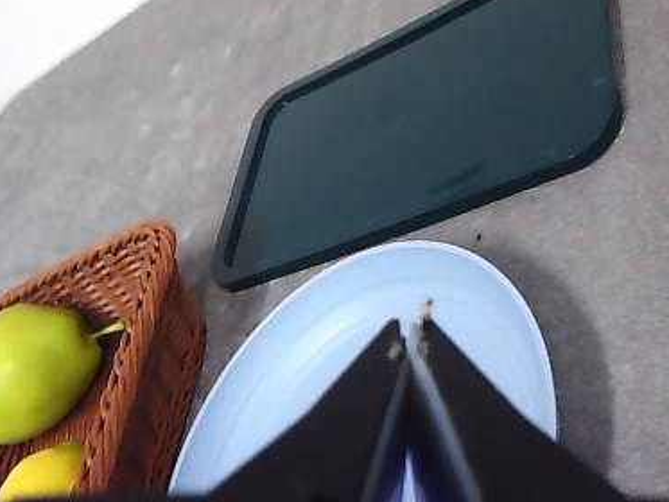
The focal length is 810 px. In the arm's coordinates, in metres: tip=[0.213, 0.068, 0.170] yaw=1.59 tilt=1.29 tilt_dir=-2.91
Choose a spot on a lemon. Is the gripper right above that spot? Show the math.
Lemon: at (42, 472)
Where the gripper would land: below the image
Gap right in the image ≈ -0.309 m
Gap up in the image ≈ 0.137 m
Image right, in the arm's axes = (cos(yaw), sin(yaw)) = (cos(1.59), sin(1.59)) = (-0.019, 1.000)
Image up, in the arm's axes = (-sin(yaw), cos(yaw)) = (-1.000, -0.019)
Move = gap right × image right + gap up × image up = -0.309 × (-0.019, 1.000) + 0.137 × (-1.000, -0.019) = (-0.131, -0.312) m
Goal = tip + move = (0.213, 0.068) + (-0.131, -0.312) = (0.082, -0.244) m
Distance to move = √((-0.131)² + (-0.312)²) = 0.338 m
Lined up (within 0.02 m)? 0.338 ≥ 0.02, so no
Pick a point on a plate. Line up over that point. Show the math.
Plate: at (289, 368)
Where the gripper would land: below the image
Gap right in the image ≈ -0.179 m
Gap up in the image ≈ 0.164 m
Image right, in the arm's axes = (cos(yaw), sin(yaw)) = (cos(1.59), sin(1.59)) = (-0.019, 1.000)
Image up, in the arm's axes = (-sin(yaw), cos(yaw)) = (-1.000, -0.019)
Move = gap right × image right + gap up × image up = -0.179 × (-0.019, 1.000) + 0.164 × (-1.000, -0.019) = (-0.161, -0.182) m
Goal = tip + move = (0.213, 0.068) + (-0.161, -0.182) = (0.052, -0.114) m
Distance to move = √((-0.161)² + (-0.182)²) = 0.243 m
Lined up before moving (within 0.02 m)? 0.243 ≥ 0.02, so no
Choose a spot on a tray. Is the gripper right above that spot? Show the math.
Tray: at (434, 113)
Where the gripper would land: below the image
Gap right in the image ≈ -0.082 m
Gap up in the image ≈ 0.283 m
Image right, in the arm's axes = (cos(yaw), sin(yaw)) = (cos(1.59), sin(1.59)) = (-0.019, 1.000)
Image up, in the arm's axes = (-sin(yaw), cos(yaw)) = (-1.000, -0.019)
Move = gap right × image right + gap up × image up = -0.082 × (-0.019, 1.000) + 0.283 × (-1.000, -0.019) = (-0.281, -0.087) m
Goal = tip + move = (0.213, 0.068) + (-0.281, -0.087) = (-0.068, -0.019) m
Distance to move = √((-0.281)² + (-0.087)²) = 0.294 m
Lined up (within 0.02 m)? 0.294 ≥ 0.02, so no
